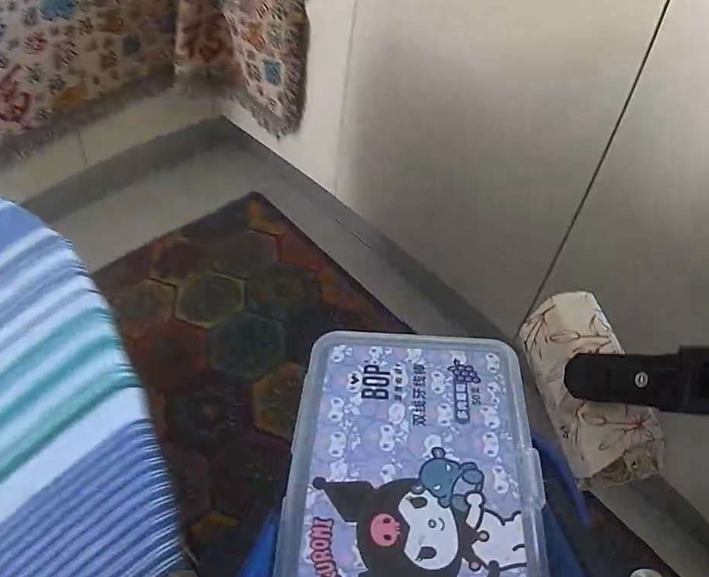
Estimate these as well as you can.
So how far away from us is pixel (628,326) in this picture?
That's 0.443 meters.

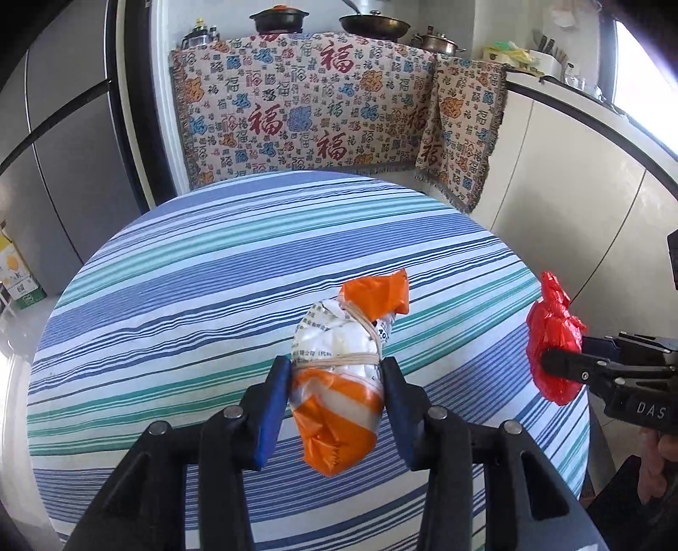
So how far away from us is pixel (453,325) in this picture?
That's 0.214 meters.

